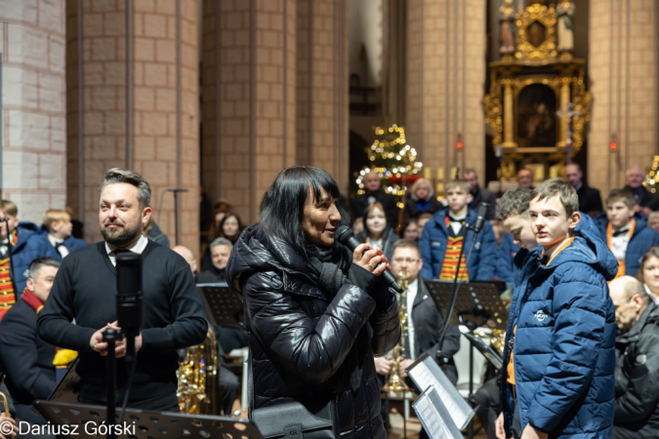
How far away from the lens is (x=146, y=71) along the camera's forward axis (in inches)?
385

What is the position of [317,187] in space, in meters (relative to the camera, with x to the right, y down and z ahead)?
(-0.04, -0.10, 2.93)

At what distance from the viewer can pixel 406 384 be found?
20.1 feet

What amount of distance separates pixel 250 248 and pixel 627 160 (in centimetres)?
2002

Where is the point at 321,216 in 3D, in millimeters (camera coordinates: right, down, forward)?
(-25, -11, 2924)

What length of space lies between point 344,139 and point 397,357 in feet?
33.7

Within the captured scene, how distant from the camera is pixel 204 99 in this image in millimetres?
13414

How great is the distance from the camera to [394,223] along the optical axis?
512 inches

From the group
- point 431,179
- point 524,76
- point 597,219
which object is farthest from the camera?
point 524,76

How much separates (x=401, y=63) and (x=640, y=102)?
22.2ft

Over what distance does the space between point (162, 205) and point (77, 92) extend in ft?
5.13

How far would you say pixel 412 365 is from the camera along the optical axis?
13.6ft

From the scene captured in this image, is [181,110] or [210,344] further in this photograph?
[181,110]

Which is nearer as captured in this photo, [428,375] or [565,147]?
[428,375]

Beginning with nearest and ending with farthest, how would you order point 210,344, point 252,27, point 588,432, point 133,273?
point 133,273 < point 588,432 < point 210,344 < point 252,27

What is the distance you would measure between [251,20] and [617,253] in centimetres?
653

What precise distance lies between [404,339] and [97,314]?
321 centimetres

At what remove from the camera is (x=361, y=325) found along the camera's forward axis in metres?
2.84

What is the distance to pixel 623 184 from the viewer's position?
21.3m

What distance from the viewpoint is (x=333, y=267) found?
2945mm

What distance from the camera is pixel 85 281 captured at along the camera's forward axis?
3646mm

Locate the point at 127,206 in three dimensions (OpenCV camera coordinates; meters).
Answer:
(-0.82, -0.05, 3.64)

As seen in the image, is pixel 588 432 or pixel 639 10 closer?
pixel 588 432
